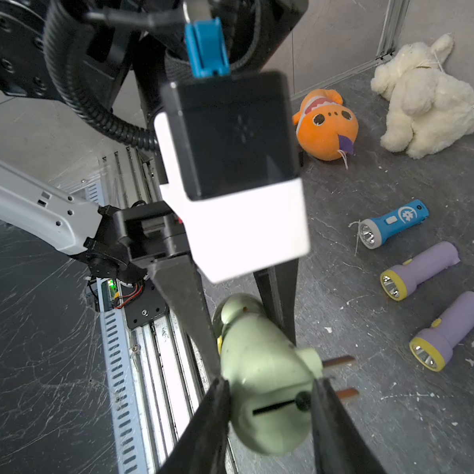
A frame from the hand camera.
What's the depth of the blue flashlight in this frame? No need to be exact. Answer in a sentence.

It's roughly 43 centimeters from the lens.

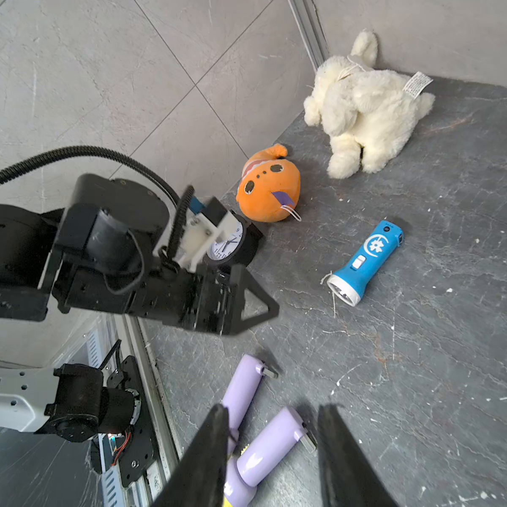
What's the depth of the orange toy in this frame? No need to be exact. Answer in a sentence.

It's roughly 46 centimeters from the lens.

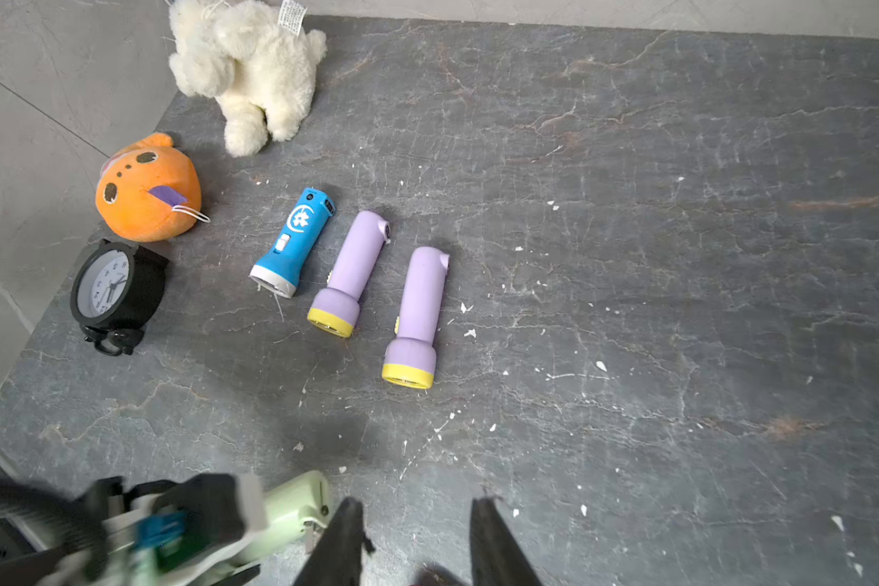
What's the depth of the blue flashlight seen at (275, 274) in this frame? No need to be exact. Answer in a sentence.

It's roughly 36 centimeters from the lens.

